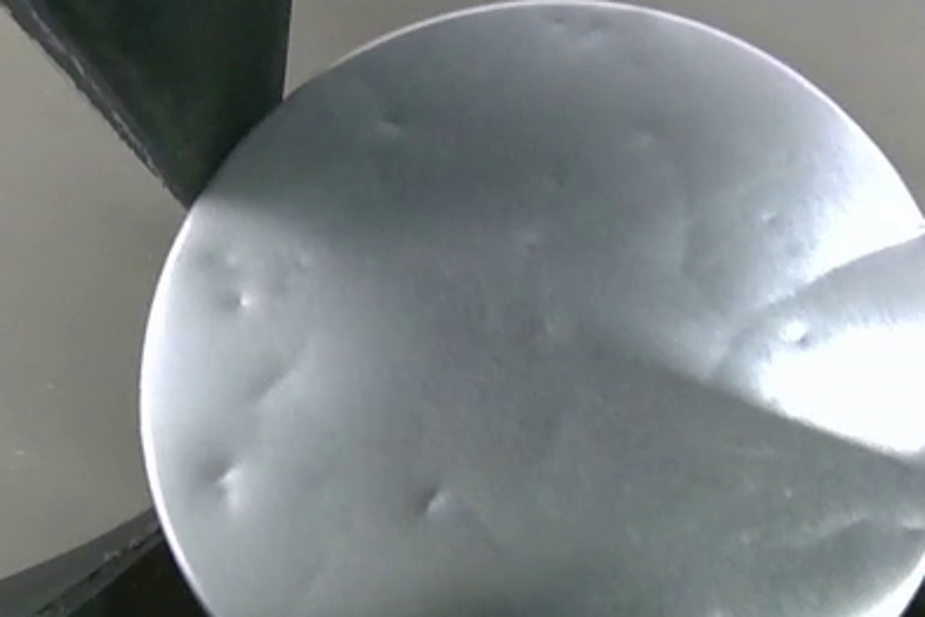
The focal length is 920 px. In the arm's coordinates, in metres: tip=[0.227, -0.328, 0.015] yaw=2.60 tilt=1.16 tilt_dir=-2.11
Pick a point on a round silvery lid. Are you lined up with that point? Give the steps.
Round silvery lid: pixel (551, 399)
Spot straight below the gripper: (521, 470)
Gap right in the picture ≈ 0.005 m
Gap up in the picture ≈ -0.005 m (measured in the arm's xy plane; from this camera angle, the point appears above the landing spot)
Picture right, in the arm's axes = (cos(yaw), sin(yaw)) = (cos(2.60), sin(2.60)) = (-0.857, 0.516)
Picture up, in the arm's axes = (-sin(yaw), cos(yaw)) = (-0.516, -0.857)
Move = gap right × picture right + gap up × picture up = 0.005 × (-0.857, 0.516) + (-0.005) × (-0.516, -0.857) = (-0.002, 0.007) m
Target = tip + move = (0.227, -0.328) + (-0.002, 0.007) = (0.225, -0.321) m
Distance to move = √((-0.002)² + 0.007²) = 0.007 m
Lined up (within 0.02 m)? 0.007 < 0.02, so yes
